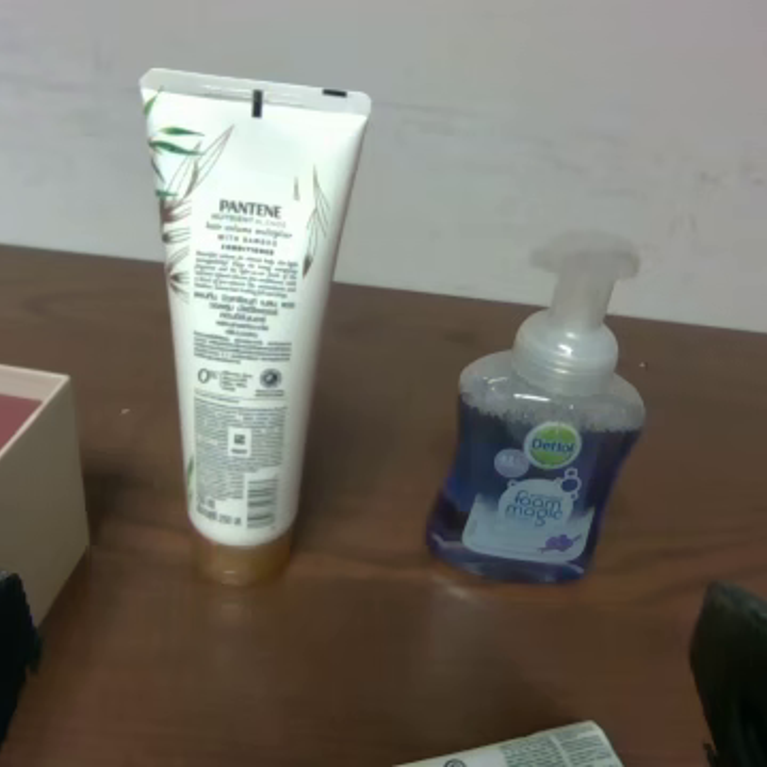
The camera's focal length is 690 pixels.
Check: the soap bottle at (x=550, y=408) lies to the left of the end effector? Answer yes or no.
no
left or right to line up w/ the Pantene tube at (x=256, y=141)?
left
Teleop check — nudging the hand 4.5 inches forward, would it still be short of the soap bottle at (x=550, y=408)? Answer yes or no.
yes
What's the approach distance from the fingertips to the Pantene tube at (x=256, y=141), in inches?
6.6 inches
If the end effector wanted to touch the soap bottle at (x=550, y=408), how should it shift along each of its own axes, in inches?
3.1 inches right, 2.2 inches down, 7.1 inches forward
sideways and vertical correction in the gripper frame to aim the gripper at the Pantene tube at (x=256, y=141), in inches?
1.3 inches left, 1.9 inches up
